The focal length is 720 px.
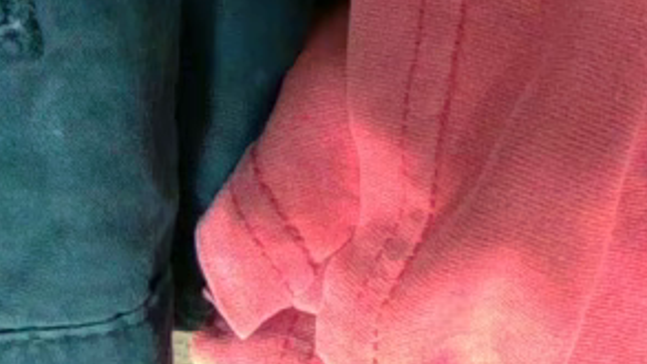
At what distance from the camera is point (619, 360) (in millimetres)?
121

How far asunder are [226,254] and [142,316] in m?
0.017

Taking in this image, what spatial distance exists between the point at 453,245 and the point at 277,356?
5.3cm

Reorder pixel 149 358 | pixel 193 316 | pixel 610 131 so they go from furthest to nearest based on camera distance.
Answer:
pixel 193 316, pixel 149 358, pixel 610 131

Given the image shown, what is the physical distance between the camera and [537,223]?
11.2 cm

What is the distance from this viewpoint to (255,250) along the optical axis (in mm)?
130

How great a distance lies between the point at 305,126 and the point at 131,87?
0.031 meters

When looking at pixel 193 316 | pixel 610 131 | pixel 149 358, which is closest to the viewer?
pixel 610 131

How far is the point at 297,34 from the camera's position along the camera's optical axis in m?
0.126

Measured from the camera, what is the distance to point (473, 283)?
0.117 m

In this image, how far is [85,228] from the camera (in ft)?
0.377

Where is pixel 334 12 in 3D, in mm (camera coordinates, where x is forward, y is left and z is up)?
(127, -2, 30)

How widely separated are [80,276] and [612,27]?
0.093 metres

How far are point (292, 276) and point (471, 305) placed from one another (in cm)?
3.3

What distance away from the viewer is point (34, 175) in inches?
4.33

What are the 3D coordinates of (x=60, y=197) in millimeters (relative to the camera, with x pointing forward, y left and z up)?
(112, 39, -2)

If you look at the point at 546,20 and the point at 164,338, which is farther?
the point at 164,338

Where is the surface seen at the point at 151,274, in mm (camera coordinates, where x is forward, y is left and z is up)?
(126, 29, -16)

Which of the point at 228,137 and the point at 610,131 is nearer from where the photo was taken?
the point at 610,131

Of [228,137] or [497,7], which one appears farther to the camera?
[228,137]

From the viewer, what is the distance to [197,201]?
140 millimetres

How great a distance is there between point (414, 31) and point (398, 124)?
1.5 cm

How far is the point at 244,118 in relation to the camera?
0.132 metres
